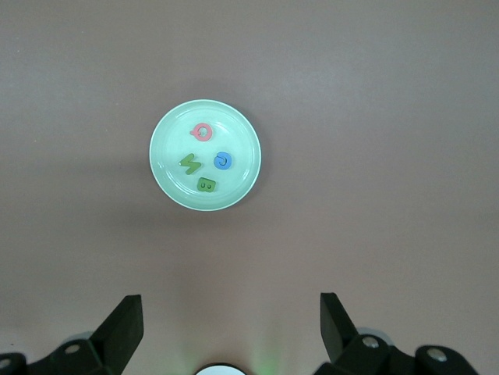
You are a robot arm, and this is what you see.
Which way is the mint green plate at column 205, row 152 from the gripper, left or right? Looks like left.
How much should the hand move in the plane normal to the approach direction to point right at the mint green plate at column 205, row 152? You'd move 7 cm to the left and 8 cm up.
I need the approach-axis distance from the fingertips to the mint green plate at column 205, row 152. Something like 40 cm.
